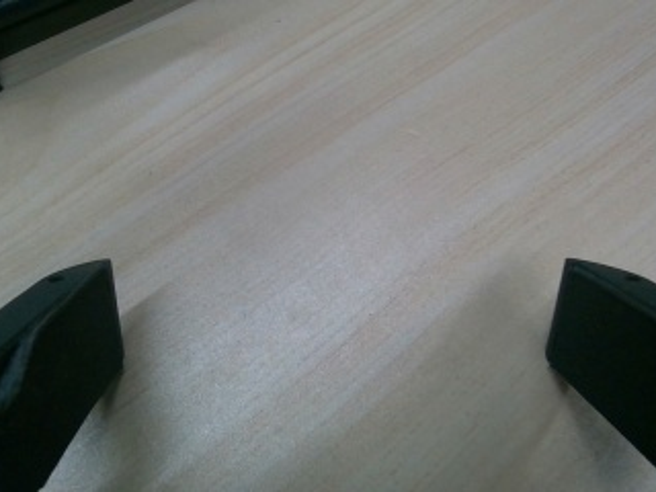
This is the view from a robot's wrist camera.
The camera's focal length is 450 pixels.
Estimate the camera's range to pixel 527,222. 14.7cm
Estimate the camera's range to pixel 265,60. 17.2cm
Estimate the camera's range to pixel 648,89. 17.5cm
